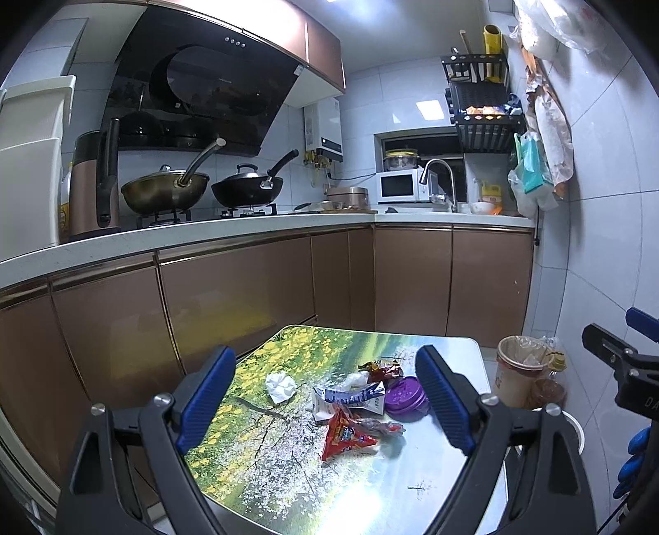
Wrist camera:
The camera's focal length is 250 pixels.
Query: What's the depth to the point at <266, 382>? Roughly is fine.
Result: Estimated at 44cm.
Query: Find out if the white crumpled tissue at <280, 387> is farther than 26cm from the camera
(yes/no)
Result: yes
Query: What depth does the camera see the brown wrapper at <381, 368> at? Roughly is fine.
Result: About 45cm from the camera.
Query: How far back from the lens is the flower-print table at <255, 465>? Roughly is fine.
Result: The camera is 28cm from the flower-print table at <255, 465>.
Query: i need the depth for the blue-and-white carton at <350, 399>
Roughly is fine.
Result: Estimated at 38cm.
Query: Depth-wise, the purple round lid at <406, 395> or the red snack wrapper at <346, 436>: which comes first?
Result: The red snack wrapper, by the look of it.
